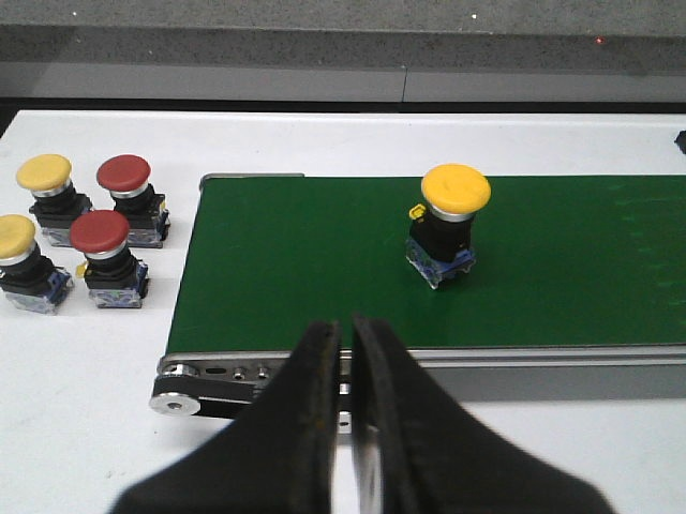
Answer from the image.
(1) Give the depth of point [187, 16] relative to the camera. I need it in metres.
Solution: Around 0.512 m.
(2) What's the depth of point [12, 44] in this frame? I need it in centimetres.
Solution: About 51.3 cm from the camera.
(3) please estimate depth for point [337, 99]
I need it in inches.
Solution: 22.6 in from the camera.
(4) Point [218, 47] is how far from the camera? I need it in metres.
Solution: It's 0.517 m away.
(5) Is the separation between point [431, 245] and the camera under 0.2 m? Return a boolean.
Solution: False
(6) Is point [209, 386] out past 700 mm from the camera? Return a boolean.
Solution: False
